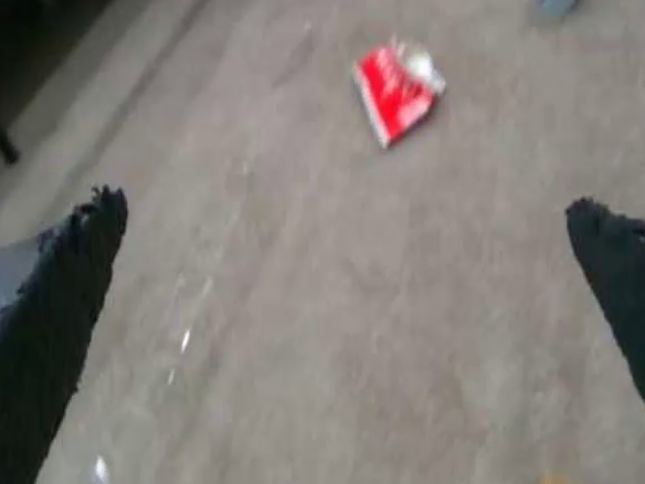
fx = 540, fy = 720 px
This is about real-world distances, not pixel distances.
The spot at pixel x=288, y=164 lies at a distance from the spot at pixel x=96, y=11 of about 876 mm.
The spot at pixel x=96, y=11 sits 1347 mm from the camera.
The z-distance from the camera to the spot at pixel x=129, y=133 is 942 mm.
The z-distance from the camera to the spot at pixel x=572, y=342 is 495 mm.
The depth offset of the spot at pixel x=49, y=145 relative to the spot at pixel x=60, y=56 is -240 mm.
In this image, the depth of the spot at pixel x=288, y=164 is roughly 760 mm.
